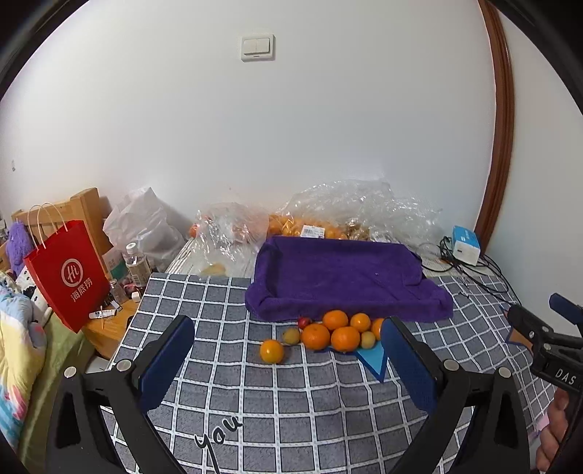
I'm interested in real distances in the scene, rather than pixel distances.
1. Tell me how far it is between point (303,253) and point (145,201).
0.436 m
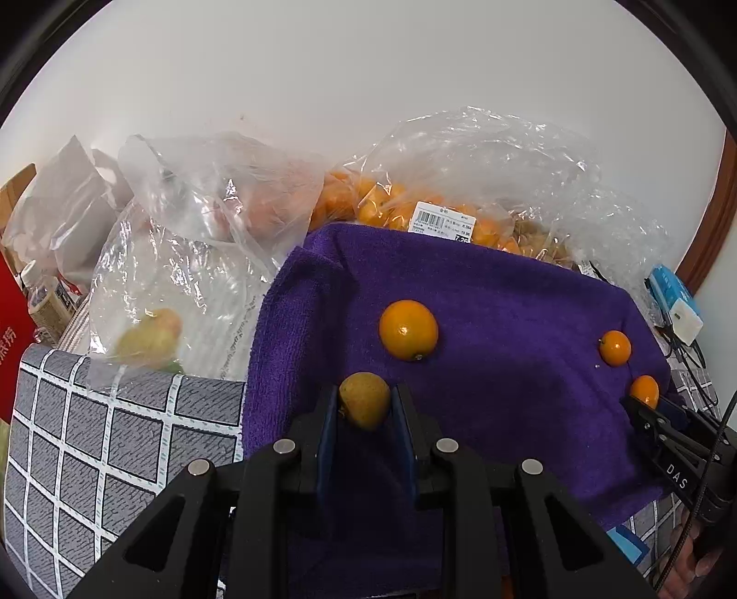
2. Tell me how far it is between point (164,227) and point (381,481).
0.214 m
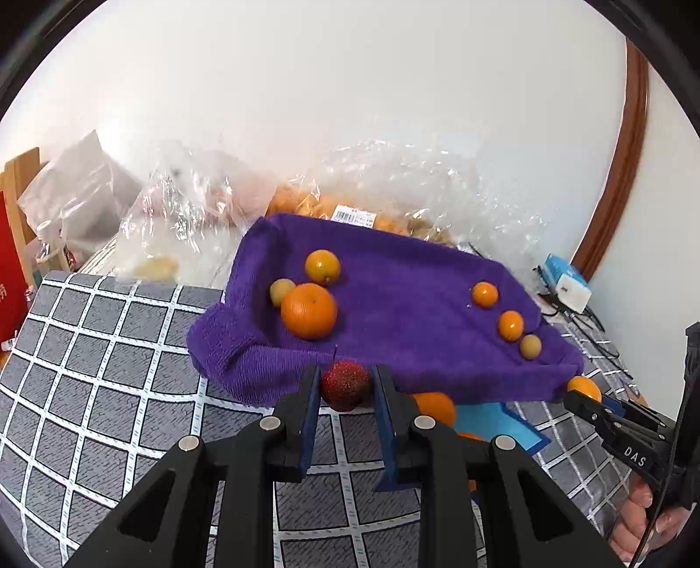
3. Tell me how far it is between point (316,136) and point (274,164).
0.083 m
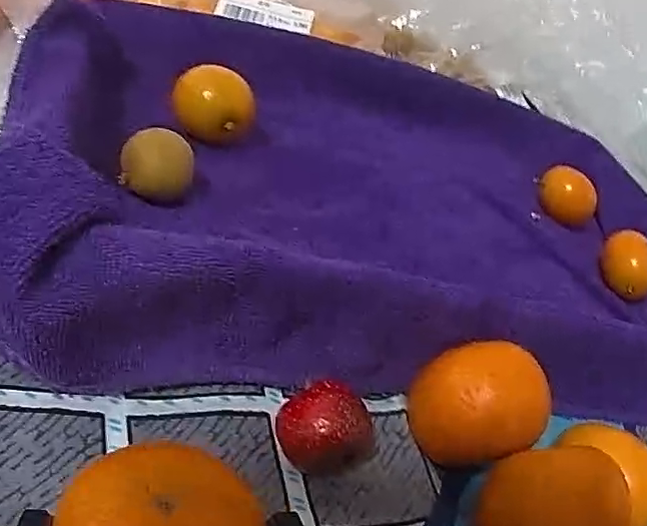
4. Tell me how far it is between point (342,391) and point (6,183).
0.090 m
